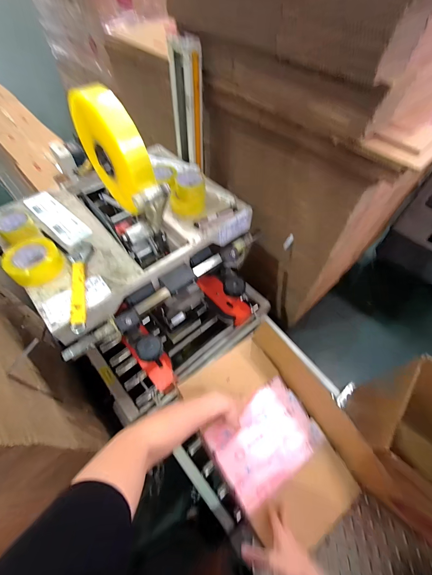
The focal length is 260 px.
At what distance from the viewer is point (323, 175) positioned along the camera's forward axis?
0.780 m

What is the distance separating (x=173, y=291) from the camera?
73.0 cm

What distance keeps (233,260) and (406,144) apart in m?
0.508

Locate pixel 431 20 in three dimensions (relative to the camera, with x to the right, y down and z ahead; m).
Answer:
(0.419, -0.522, 0.505)

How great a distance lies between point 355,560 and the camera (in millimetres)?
722

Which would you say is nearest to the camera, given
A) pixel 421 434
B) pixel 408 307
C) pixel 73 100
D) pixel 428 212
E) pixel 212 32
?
pixel 73 100

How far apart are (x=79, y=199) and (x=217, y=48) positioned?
62.1cm

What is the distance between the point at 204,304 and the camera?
1105 mm

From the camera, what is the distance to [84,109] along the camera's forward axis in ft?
1.719

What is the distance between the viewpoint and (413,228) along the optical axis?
157.4 cm

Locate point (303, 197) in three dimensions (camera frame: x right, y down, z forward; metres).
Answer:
(0.300, -0.309, 0.886)

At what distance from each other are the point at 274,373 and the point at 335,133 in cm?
63.8

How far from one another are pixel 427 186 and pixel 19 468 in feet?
6.566

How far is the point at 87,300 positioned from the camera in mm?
646

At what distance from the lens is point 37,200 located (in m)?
0.854

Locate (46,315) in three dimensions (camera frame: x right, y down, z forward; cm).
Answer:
(-41.1, 6.7, 62.8)

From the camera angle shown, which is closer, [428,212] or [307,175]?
[307,175]

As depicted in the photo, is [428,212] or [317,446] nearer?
[317,446]

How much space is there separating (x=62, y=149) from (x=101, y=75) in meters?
1.823

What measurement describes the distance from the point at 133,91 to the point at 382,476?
1729 millimetres

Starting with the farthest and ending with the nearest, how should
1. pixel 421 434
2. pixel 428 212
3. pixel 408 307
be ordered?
1. pixel 408 307
2. pixel 428 212
3. pixel 421 434

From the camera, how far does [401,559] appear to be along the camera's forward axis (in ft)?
2.379
